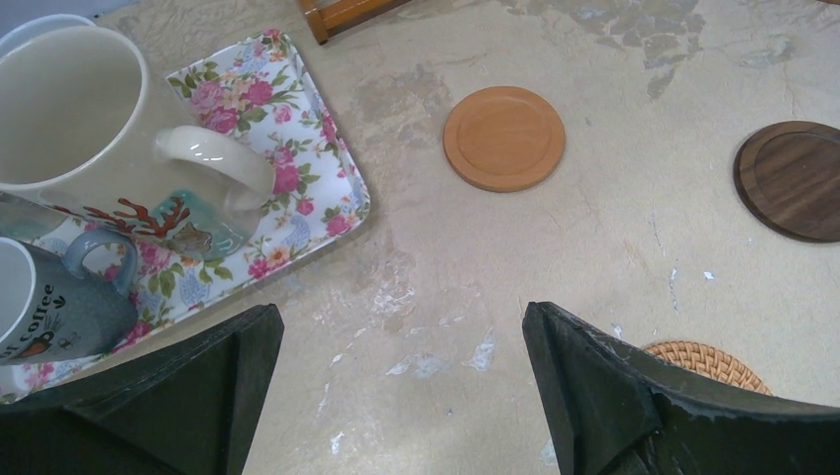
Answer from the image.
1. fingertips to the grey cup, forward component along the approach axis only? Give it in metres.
0.052 m
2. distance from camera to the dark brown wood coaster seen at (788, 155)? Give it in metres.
0.290 m
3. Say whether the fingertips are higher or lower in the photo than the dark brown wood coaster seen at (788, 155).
lower
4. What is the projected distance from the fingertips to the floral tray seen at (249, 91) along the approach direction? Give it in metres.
0.260 m
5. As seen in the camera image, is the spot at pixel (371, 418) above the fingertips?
no
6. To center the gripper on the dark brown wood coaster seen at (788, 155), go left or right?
right
